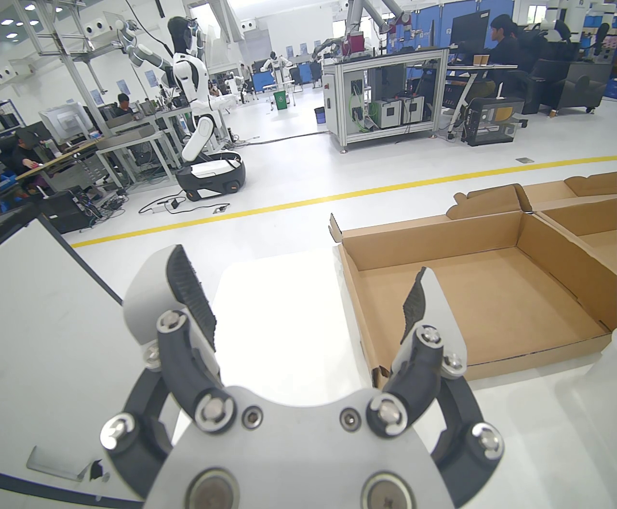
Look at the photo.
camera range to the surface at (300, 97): 221.9 inches
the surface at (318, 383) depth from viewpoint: 11.3 inches
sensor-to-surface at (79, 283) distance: 17.3 inches
